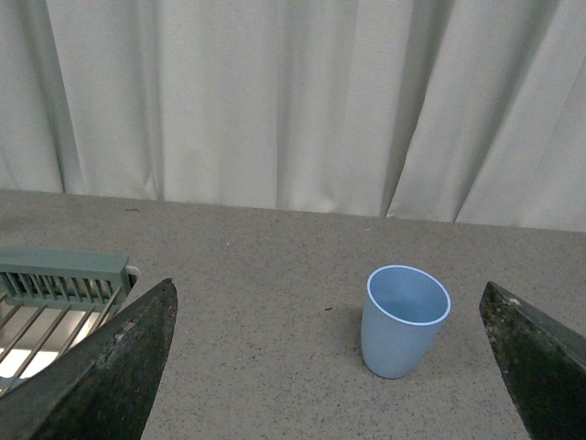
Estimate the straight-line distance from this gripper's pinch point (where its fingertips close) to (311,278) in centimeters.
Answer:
41.6

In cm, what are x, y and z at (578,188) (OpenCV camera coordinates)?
(47.8, -6.2, 60.6)

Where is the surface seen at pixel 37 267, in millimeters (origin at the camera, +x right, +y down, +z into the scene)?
(-337, 55, 479)

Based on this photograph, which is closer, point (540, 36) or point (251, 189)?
point (540, 36)

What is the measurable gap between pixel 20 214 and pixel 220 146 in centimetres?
35.9

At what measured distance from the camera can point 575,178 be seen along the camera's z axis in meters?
0.597

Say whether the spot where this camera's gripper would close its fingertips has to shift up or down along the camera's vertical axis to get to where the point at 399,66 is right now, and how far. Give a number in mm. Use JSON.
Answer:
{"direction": "up", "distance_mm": 242}

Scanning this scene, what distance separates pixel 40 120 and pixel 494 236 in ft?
2.612

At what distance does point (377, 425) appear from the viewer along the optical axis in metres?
0.347

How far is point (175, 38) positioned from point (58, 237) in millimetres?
353

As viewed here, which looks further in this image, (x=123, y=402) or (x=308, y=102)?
(x=308, y=102)

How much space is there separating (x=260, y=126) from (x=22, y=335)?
433 millimetres

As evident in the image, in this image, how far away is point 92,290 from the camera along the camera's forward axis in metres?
0.503

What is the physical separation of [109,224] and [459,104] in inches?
22.89

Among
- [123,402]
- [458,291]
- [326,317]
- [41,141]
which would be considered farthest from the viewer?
[41,141]

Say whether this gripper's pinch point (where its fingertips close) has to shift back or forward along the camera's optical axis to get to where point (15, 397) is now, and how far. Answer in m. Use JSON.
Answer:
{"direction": "back", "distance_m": 0.042}

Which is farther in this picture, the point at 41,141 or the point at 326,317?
the point at 41,141

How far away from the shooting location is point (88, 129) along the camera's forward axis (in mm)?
599

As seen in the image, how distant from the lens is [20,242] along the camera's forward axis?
21.91 inches

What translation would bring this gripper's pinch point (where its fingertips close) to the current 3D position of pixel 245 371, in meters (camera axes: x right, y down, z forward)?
(-0.060, 0.136, 0.283)

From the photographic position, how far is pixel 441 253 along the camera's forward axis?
1.904ft

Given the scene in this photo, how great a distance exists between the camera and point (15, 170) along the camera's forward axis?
2.150ft

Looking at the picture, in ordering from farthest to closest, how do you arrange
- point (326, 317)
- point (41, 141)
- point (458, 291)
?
point (41, 141)
point (458, 291)
point (326, 317)

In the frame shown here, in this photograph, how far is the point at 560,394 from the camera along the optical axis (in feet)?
0.240

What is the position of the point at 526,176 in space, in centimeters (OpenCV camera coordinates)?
(38.1, -7.9, 58.8)

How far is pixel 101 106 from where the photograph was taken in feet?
1.902

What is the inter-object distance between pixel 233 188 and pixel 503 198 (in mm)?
465
